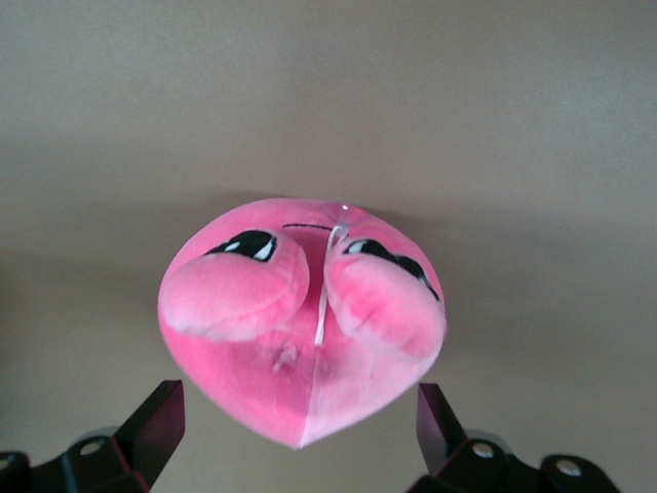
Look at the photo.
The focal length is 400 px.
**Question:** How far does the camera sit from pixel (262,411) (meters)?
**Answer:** 0.205

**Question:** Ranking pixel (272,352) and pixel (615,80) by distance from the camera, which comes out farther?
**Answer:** pixel (615,80)

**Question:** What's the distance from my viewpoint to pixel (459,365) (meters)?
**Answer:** 0.347

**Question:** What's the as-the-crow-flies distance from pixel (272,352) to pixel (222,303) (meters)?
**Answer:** 0.066

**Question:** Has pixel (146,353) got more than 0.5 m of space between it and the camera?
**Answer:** no

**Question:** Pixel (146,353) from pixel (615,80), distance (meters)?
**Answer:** 0.428

